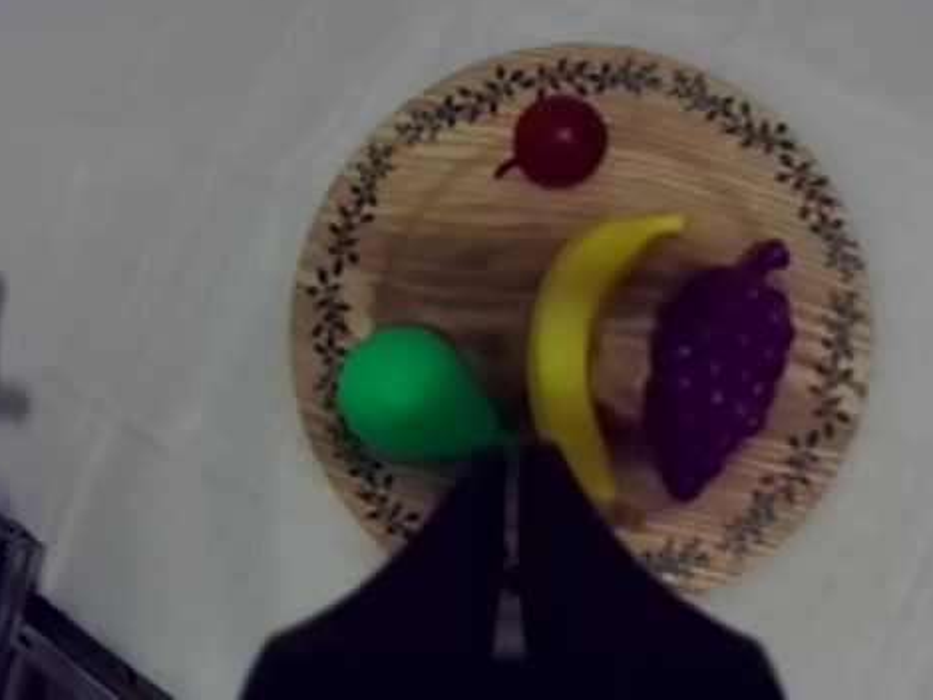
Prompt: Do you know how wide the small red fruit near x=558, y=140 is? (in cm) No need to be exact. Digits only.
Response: 5

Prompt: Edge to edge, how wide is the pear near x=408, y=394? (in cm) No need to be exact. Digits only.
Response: 6

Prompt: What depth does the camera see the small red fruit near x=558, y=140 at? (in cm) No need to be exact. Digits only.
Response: 37

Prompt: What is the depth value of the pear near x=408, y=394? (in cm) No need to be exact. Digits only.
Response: 35

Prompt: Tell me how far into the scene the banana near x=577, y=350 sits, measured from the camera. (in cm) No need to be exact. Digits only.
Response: 36

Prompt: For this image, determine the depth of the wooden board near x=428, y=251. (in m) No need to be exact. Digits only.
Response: 0.41

